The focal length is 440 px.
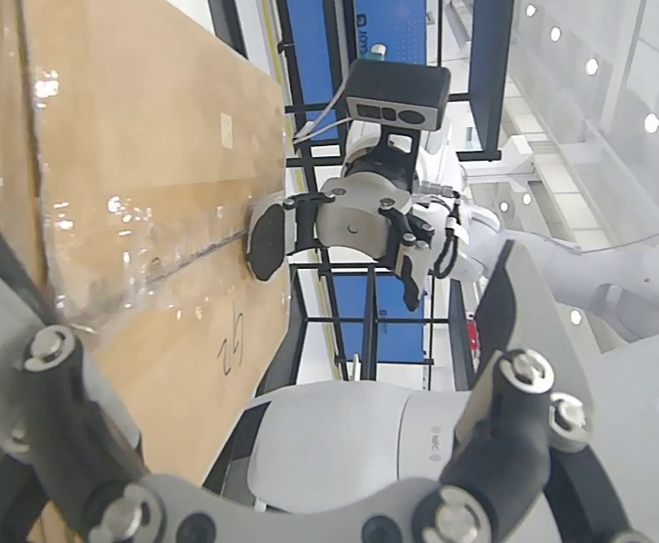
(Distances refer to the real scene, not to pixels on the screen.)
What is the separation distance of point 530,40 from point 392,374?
14.539 feet

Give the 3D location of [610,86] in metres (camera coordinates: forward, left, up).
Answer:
(4.600, -2.995, 1.959)

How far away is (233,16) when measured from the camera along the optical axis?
3.828ft

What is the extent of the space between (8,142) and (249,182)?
18.5cm

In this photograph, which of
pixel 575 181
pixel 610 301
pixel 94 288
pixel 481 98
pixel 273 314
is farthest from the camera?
pixel 575 181

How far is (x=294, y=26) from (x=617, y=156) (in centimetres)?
390.2

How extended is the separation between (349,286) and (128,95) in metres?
3.919

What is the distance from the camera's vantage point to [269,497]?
54.4 cm

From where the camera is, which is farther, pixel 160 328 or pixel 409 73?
pixel 409 73

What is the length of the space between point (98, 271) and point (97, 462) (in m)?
0.081

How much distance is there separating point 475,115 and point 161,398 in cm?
108.9

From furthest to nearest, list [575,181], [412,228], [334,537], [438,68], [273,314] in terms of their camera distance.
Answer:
[575,181], [273,314], [412,228], [438,68], [334,537]

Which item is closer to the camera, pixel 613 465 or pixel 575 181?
pixel 613 465

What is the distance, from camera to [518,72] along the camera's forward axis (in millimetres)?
5479

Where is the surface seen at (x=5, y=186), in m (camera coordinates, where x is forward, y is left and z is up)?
(0.108, 0.088, 0.023)

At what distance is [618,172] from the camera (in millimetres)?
4695

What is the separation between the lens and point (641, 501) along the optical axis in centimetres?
38.8

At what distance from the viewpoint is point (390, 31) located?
2750 millimetres

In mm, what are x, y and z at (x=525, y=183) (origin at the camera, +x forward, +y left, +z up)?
(5249, -2324, 1040)

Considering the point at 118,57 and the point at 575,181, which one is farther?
the point at 575,181

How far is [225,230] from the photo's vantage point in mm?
244

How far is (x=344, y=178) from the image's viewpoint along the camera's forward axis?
1.173ft

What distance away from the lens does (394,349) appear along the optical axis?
4.867 metres
